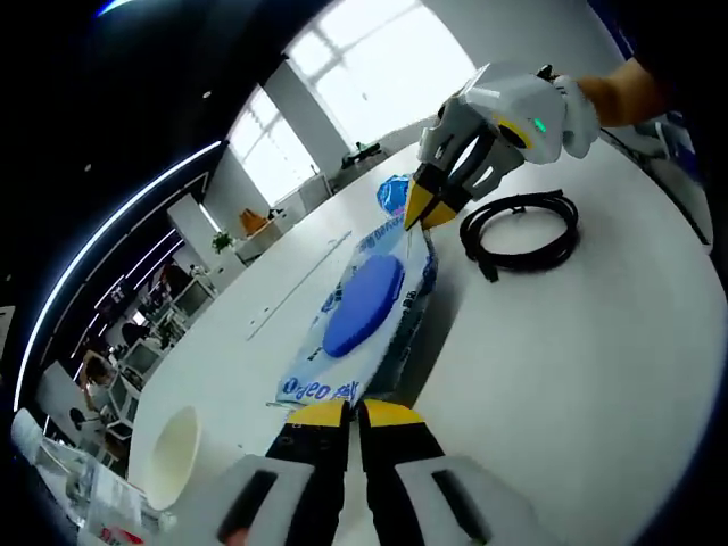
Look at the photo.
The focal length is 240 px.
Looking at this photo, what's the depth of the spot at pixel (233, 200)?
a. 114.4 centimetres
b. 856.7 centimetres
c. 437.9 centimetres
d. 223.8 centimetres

c

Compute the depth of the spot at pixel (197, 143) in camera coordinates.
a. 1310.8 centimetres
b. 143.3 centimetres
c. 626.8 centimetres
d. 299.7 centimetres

d

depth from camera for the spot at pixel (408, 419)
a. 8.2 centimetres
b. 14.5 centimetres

a

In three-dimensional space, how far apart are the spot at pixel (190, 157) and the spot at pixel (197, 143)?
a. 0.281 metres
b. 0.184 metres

a

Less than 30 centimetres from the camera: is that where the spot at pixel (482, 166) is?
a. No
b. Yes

b

